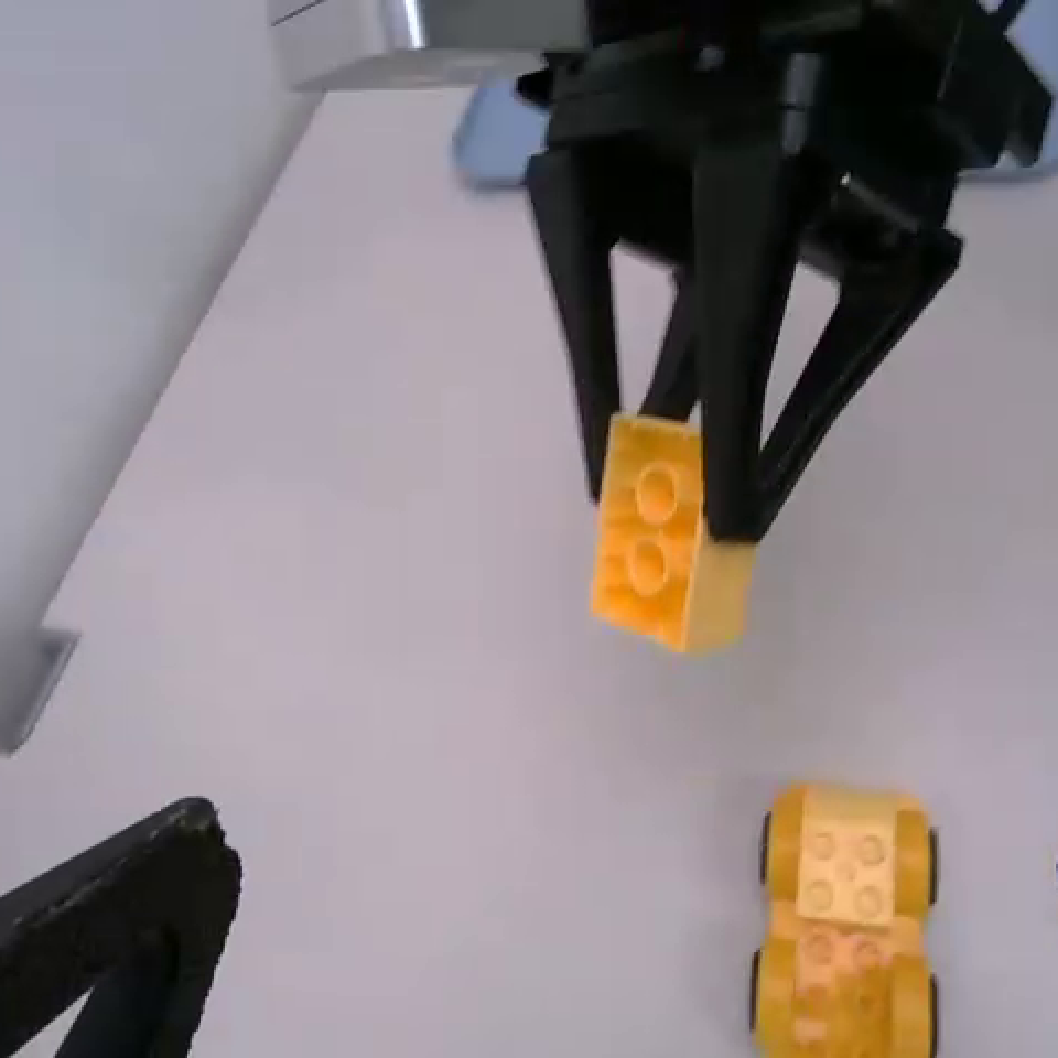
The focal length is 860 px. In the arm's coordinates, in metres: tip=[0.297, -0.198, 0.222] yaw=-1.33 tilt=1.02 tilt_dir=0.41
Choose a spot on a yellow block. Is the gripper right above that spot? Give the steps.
Yellow block: pixel (671, 585)
Going straight down, the gripper lands at: (827, 986)
Offset right in the picture ≈ -0.011 m
Offset up in the picture ≈ 0.070 m
Picture right, in the arm's axes = (cos(yaw), sin(yaw)) = (cos(-1.33), sin(-1.33)) = (0.238, -0.971)
Picture up, in the arm's axes = (-sin(yaw), cos(yaw)) = (0.971, 0.238)
Move = offset right · picture right + offset up · picture up = -0.011 · (0.238, -0.971) + 0.070 · (0.971, 0.238) = (0.065, 0.027) m
Target = tip + move = (0.297, -0.198) + (0.065, 0.027) = (0.362, -0.171) m
Length of the move = √(0.065² + 0.027²) = 0.070 m
Lined up (within 0.02 m)? 0.070 ≥ 0.02, so no
